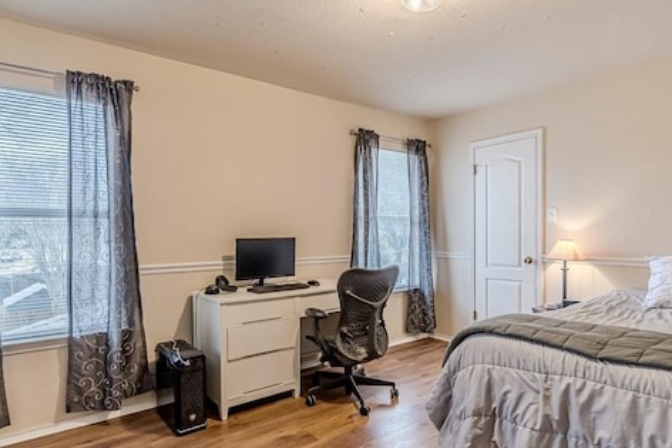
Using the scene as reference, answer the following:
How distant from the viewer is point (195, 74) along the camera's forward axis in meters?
3.21

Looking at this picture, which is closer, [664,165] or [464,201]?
[664,165]

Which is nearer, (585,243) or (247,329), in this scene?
(247,329)

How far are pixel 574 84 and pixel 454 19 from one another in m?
1.77

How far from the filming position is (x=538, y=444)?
1.76m

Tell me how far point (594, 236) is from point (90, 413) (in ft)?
13.3

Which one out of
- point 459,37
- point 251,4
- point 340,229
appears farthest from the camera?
point 340,229

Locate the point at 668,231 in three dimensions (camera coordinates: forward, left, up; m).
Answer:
(3.23, -2.47, -0.06)

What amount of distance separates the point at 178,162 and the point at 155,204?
0.35m

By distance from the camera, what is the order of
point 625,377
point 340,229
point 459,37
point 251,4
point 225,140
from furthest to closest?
1. point 340,229
2. point 225,140
3. point 459,37
4. point 251,4
5. point 625,377

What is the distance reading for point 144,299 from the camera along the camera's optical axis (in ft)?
9.52

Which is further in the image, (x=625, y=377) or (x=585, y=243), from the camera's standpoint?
(x=585, y=243)

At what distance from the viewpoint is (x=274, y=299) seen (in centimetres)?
300

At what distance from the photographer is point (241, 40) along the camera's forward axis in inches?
111

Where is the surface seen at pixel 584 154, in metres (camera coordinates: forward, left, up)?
(3.70, -2.11, 0.59)

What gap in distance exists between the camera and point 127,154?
278 centimetres

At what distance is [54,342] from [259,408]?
1390 mm

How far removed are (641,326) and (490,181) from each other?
234cm

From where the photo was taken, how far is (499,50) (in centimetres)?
305

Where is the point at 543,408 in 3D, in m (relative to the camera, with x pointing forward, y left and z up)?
(1.75, -0.86, -0.77)

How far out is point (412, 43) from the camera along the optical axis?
292 cm

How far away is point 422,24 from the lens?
2663mm

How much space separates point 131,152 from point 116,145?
0.14 metres
